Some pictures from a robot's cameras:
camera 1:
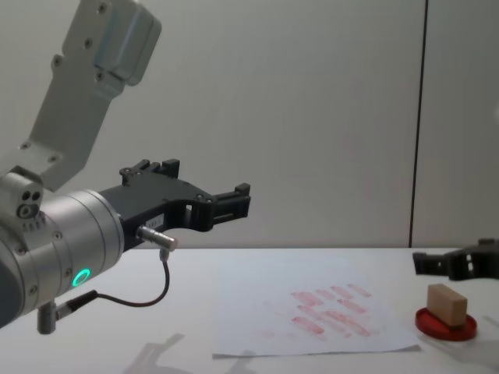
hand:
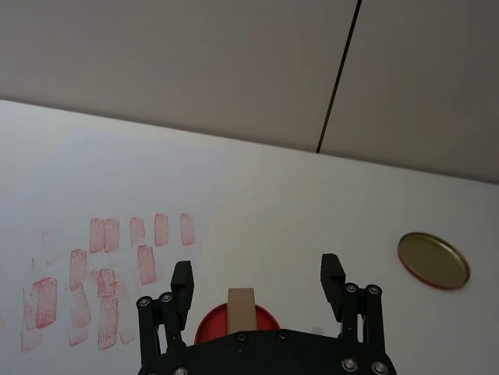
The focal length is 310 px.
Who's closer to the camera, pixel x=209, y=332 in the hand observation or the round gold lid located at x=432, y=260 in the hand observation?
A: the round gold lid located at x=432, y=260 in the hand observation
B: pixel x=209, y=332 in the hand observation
B
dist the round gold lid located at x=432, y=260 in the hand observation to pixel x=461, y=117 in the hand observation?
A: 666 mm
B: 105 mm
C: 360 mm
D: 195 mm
D
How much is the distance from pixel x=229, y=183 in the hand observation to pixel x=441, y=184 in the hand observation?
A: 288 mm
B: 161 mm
A
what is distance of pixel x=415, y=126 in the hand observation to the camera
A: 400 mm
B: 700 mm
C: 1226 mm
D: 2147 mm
A
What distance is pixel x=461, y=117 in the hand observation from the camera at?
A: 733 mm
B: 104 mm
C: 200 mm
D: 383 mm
D
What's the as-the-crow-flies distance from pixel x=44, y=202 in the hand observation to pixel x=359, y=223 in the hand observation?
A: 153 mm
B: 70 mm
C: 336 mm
C
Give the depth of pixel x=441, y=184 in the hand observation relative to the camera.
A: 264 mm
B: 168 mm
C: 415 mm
C
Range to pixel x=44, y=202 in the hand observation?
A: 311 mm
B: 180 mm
A
